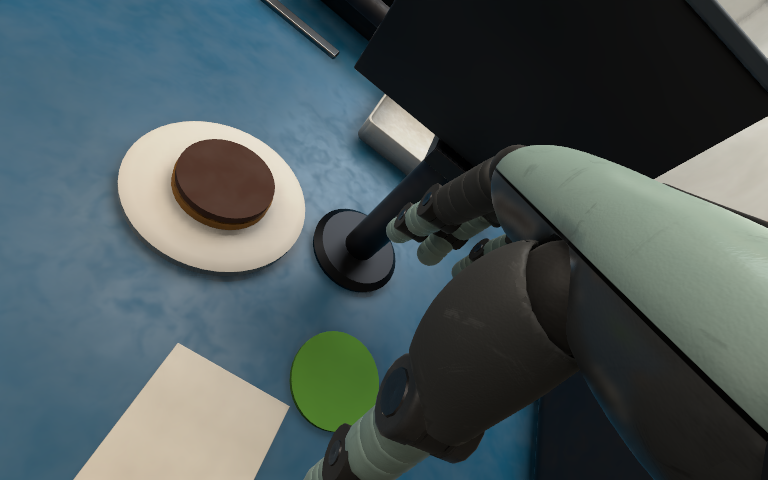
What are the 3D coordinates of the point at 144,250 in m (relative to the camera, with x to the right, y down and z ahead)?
(-0.248, 0.011, 0.415)

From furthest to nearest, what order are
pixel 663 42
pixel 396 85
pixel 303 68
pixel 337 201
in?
pixel 303 68 → pixel 337 201 → pixel 396 85 → pixel 663 42

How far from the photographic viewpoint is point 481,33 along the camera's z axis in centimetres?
30.5

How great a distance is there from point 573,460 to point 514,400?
1.712 feet

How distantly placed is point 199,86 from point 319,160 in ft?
0.618

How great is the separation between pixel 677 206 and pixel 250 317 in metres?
0.434

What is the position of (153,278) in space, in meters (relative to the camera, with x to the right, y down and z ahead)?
(-0.235, 0.039, 0.407)

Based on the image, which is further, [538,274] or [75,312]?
[75,312]

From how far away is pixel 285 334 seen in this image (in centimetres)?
45.4

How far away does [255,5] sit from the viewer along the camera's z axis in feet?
2.271

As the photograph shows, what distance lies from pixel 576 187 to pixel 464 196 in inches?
2.40

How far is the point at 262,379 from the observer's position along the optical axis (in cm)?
41.9

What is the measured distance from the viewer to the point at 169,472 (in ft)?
1.123

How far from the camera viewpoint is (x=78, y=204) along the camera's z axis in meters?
0.401

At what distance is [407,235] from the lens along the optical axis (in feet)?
0.624

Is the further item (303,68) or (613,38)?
(303,68)

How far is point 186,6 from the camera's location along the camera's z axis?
1.982 ft

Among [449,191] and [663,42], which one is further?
[663,42]

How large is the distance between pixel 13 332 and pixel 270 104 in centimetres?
41.4

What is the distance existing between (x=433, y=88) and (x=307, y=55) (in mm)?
444

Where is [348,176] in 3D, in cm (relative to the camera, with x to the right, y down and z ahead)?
(-5.5, -9.9, 62.2)

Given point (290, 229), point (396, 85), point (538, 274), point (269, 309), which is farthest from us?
point (290, 229)

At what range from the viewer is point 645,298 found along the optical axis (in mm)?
55
